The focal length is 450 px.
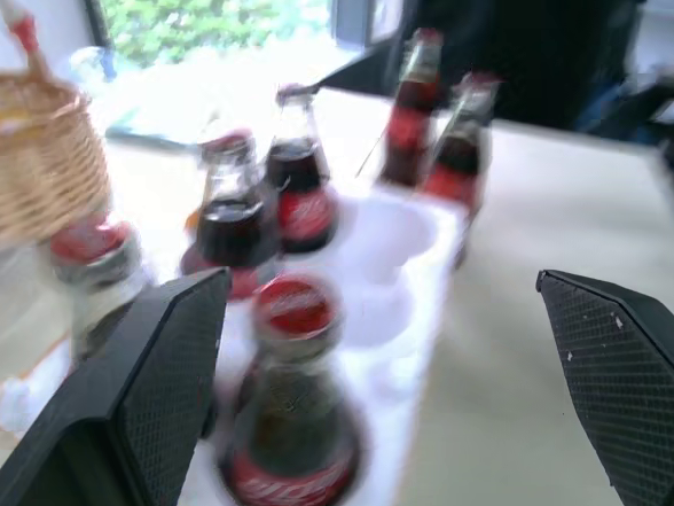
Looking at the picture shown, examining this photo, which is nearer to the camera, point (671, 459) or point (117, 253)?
point (671, 459)

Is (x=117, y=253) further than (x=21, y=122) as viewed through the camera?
No

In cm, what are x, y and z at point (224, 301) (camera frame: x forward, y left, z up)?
(10.3, 2.6, -1.1)

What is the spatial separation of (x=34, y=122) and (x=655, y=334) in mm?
402

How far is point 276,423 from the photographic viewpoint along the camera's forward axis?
0.163m

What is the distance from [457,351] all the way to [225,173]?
207 mm

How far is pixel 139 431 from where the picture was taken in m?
0.061

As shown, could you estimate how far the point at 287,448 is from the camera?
16.3cm

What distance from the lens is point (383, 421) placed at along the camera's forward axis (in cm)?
18.3

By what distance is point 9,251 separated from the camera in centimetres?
33.9

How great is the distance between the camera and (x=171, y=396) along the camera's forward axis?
70 millimetres

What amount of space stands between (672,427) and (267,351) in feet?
0.367

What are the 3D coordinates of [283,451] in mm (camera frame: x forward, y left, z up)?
(163, 19, -72)

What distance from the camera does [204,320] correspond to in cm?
8.7

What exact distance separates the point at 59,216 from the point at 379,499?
34.6 centimetres

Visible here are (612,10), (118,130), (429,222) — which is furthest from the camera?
(612,10)

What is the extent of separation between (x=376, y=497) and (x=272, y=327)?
76 mm

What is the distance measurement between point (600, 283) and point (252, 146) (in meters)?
0.184

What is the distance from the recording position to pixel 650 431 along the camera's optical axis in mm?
64

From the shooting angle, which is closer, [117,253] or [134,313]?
[134,313]

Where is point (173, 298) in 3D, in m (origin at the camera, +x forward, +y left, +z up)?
(0.075, 0.027, -0.008)

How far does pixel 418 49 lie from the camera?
40.9cm

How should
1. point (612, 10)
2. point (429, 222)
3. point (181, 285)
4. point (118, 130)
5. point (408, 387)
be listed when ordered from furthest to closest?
point (612, 10)
point (118, 130)
point (429, 222)
point (408, 387)
point (181, 285)
